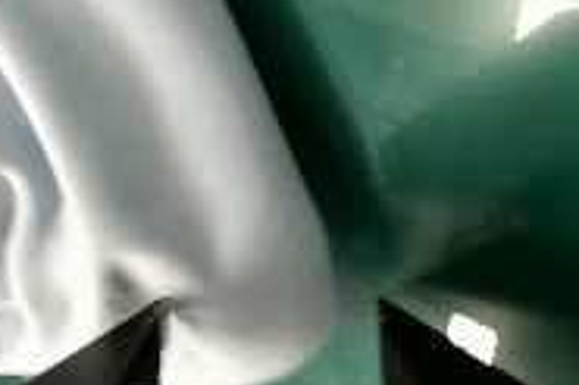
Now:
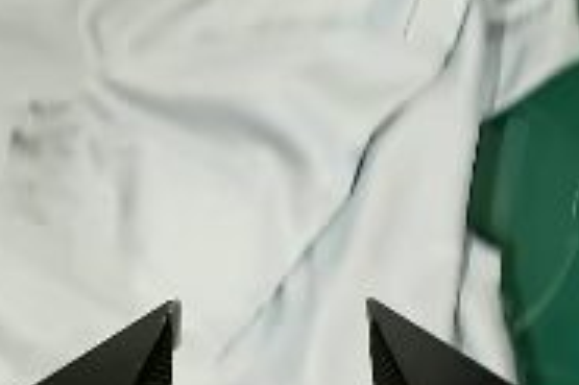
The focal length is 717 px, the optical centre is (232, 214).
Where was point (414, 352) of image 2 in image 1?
on the gripper
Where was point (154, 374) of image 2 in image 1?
on the gripper
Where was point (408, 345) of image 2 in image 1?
on the gripper
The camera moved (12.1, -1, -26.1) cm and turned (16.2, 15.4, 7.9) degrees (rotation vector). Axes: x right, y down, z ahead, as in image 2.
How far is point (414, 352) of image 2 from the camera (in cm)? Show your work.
Same point in image 1: it moves with the camera, so can't triangulate
Depth by eye ≈ 13.4 cm
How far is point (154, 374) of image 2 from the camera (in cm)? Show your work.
Same point in image 1: it moves with the camera, so can't triangulate
Depth by eye ≈ 14.5 cm
